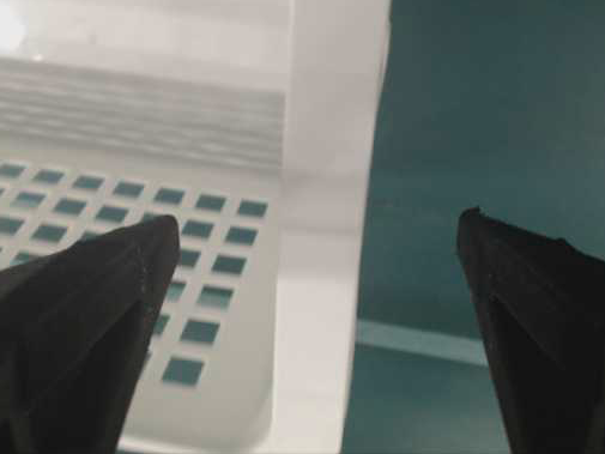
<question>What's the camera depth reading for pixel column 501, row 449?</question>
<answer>Close to 34.0 centimeters.</answer>
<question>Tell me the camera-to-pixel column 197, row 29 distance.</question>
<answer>Looks like 26.5 centimeters.</answer>
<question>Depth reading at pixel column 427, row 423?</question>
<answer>About 33.9 centimeters.</answer>
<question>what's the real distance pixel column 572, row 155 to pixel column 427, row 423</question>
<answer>That's roughly 13.8 centimeters.</answer>
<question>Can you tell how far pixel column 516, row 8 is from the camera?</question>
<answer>24.2 centimeters or so.</answer>
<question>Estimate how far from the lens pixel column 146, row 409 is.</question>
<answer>Roughly 20.2 centimeters.</answer>
